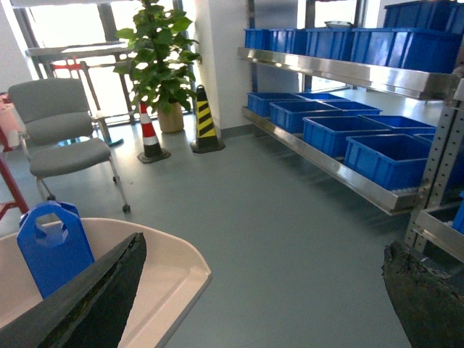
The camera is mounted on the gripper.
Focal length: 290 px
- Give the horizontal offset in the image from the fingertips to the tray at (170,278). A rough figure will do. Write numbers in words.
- left by seven centimetres
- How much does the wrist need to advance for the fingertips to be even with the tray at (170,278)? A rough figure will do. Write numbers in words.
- eleven centimetres
